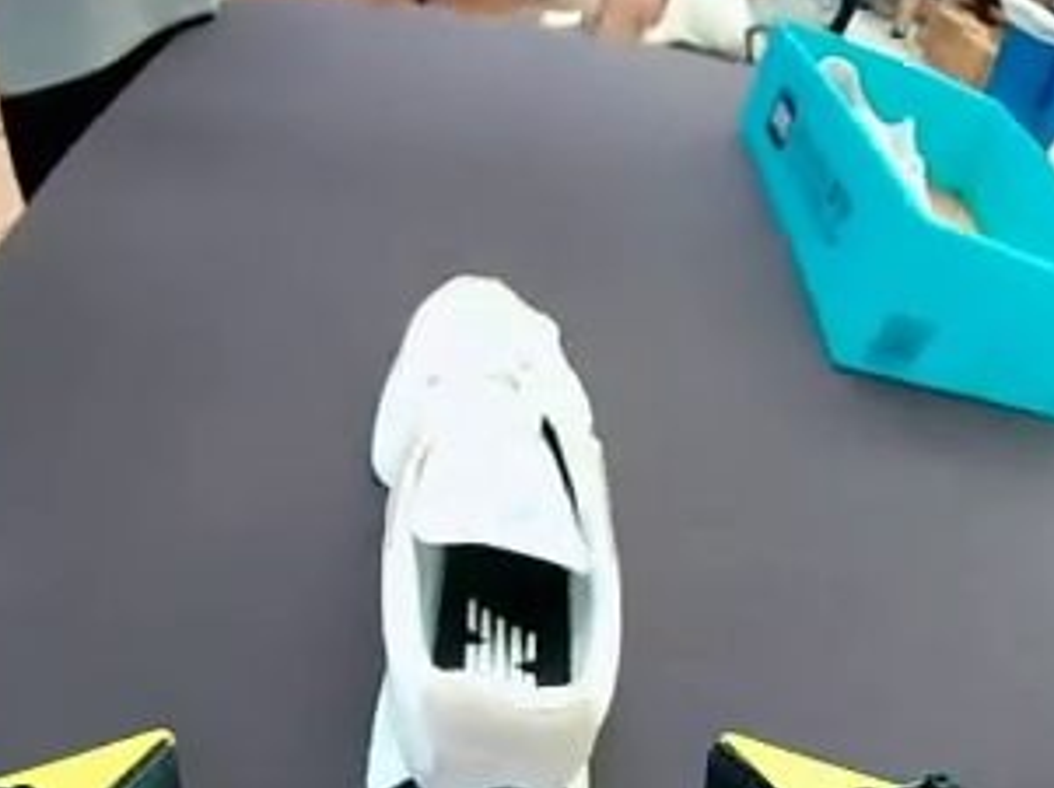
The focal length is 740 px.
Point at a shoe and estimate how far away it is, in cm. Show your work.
Pixel: (505, 607)
Edge pixels: (384, 563), (618, 568)
Span in pixels = √((618 - 384)² + (568 - 563)²) = 234 px
Physical span ≈ 8.9 cm
Depth = focal length · physical span / span in pixels = 740 · 8.9 / 234 = 28.1 cm
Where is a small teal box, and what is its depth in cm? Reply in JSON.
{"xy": [1034, 316], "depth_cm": 39.9}
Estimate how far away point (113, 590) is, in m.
0.340
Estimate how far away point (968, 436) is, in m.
0.453
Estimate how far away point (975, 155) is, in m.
0.623
